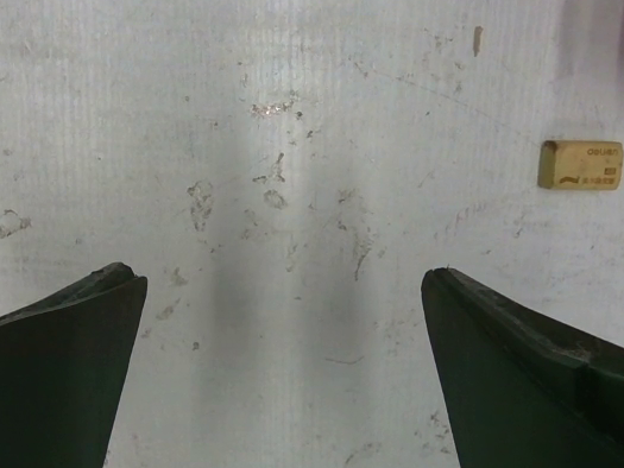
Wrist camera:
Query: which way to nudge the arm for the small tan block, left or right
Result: right
